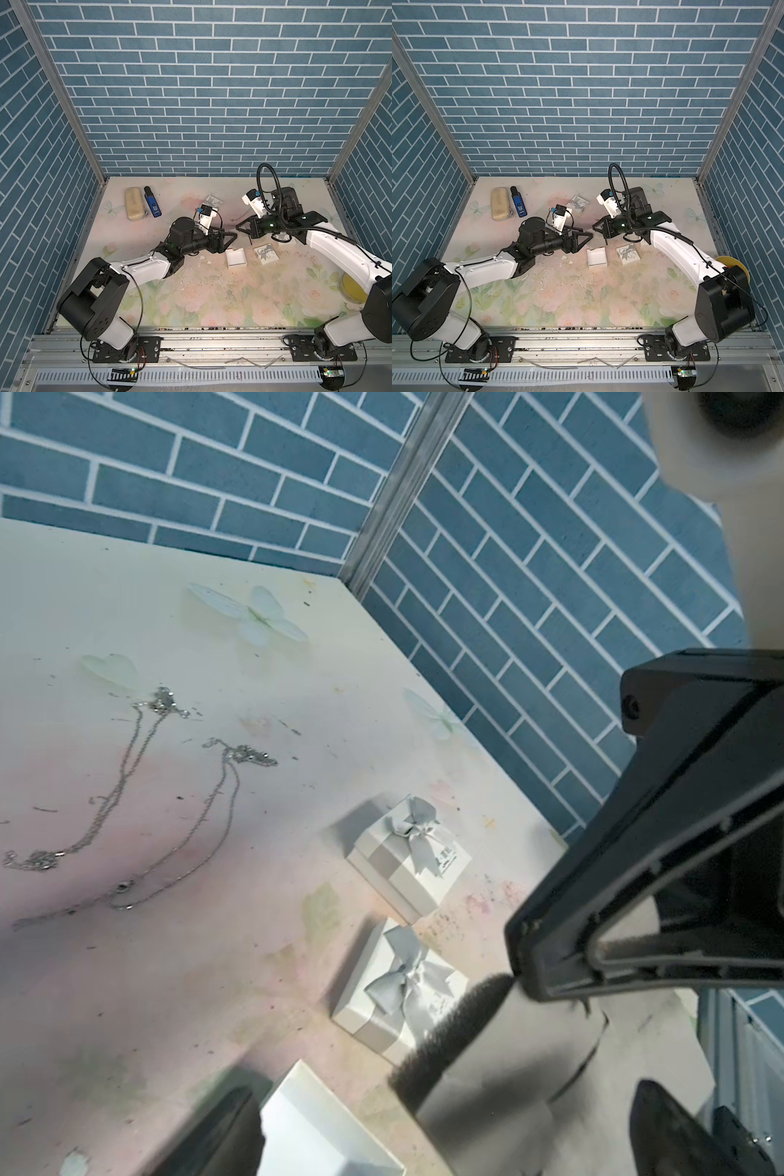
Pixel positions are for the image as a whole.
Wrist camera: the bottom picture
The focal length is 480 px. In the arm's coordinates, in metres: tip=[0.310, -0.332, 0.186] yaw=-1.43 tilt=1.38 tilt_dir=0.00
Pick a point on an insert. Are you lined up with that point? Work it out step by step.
Insert: pixel (515, 1071)
Spot straight below the gripper: (443, 1089)
Gap right in the picture ≈ 0.012 m
Gap up in the picture ≈ 0.003 m
Picture right, in the arm's axes = (cos(yaw), sin(yaw)) = (cos(-1.43), sin(-1.43)) = (0.140, -0.990)
Picture up, in the arm's axes = (-sin(yaw), cos(yaw)) = (0.990, 0.140)
Move = gap right × picture right + gap up × picture up = 0.012 × (0.140, -0.990) + 0.003 × (0.990, 0.140) = (0.005, -0.011) m
New position = tip + move = (0.310, -0.332) + (0.005, -0.011) = (0.315, -0.343) m
Length of the move = √(0.005² + (-0.011)²) = 0.012 m
Lined up (within 0.02 m)? 0.012 < 0.02, so yes
